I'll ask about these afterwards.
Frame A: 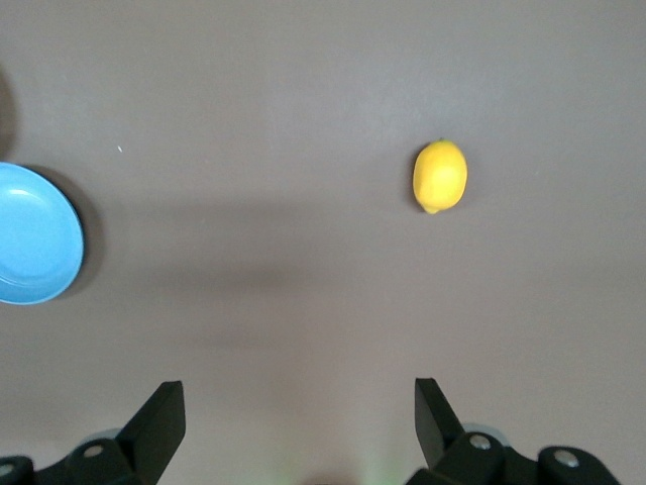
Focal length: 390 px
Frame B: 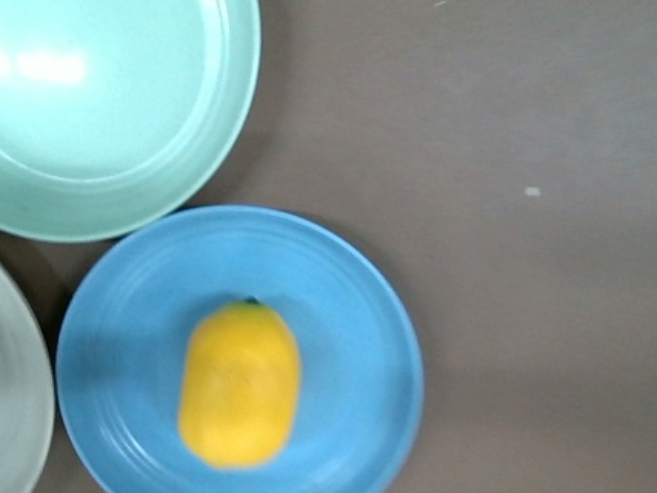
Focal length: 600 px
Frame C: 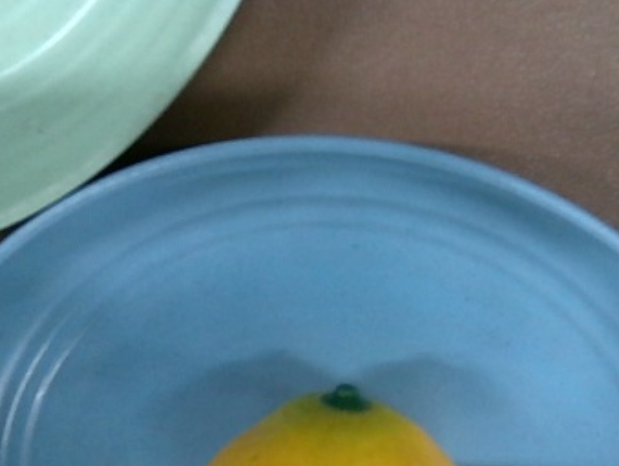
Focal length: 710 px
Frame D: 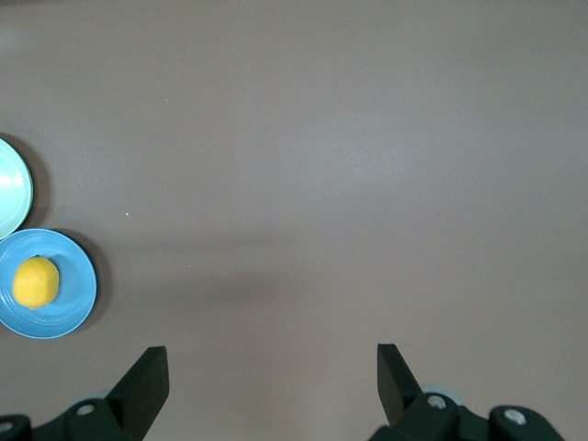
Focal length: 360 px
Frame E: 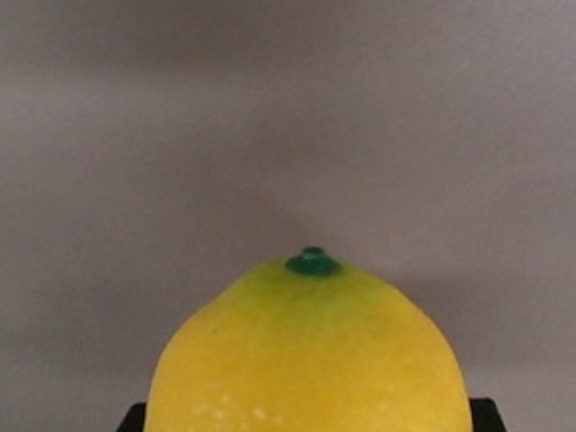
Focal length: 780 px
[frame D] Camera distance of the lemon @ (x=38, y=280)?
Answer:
The range from the camera to the lemon @ (x=38, y=280) is 58.1 cm.
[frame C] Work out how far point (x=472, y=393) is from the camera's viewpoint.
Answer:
The distance from the camera to point (x=472, y=393) is 14.8 cm.
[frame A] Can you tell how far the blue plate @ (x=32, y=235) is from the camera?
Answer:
The distance from the camera to the blue plate @ (x=32, y=235) comes out to 53.9 cm.
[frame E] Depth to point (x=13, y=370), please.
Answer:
Looking through the camera, point (x=13, y=370) is about 22.1 cm away.
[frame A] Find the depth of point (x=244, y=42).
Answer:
The distance from the camera to point (x=244, y=42) comes out to 48.5 cm.
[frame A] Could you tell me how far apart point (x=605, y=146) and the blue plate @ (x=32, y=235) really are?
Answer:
In the real scene, point (x=605, y=146) and the blue plate @ (x=32, y=235) are separated by 78.2 cm, point to point.
